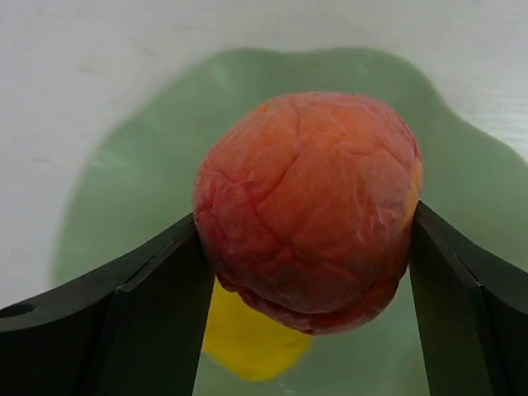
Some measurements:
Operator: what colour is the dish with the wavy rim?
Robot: The dish is pale green.
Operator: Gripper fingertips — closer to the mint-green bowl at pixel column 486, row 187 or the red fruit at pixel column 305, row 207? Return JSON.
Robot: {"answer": "red fruit"}
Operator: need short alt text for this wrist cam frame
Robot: Gripper holding a wrinkled, reddish round object
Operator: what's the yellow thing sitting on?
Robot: the wavy-edged dish
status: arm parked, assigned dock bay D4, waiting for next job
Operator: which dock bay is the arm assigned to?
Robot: D4
